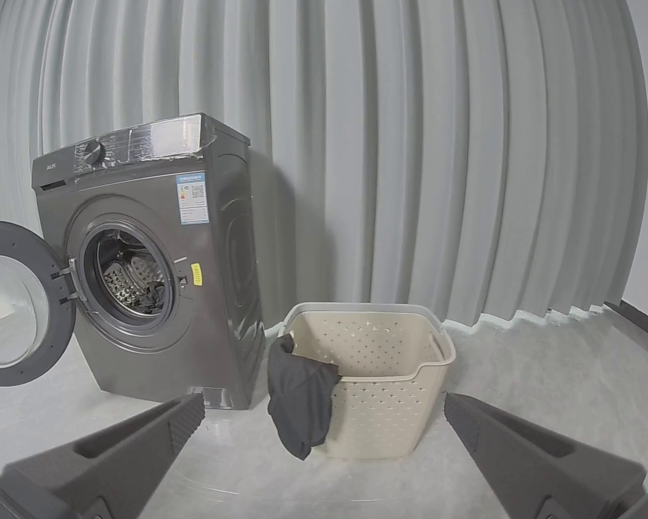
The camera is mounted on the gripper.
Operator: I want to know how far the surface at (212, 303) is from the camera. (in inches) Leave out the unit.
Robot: 24.1
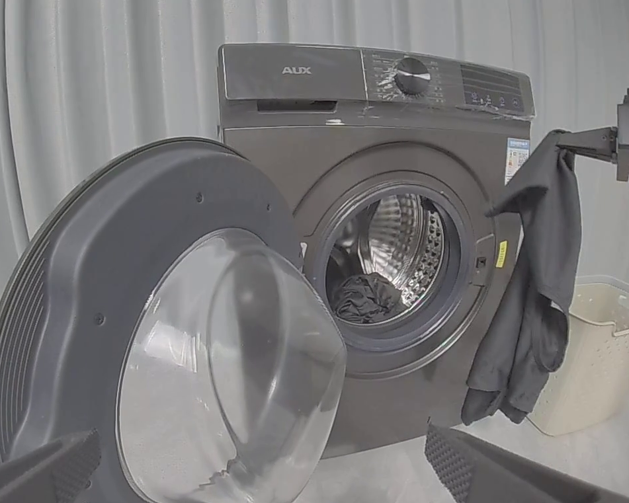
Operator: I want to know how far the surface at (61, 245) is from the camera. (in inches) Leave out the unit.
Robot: 6.7
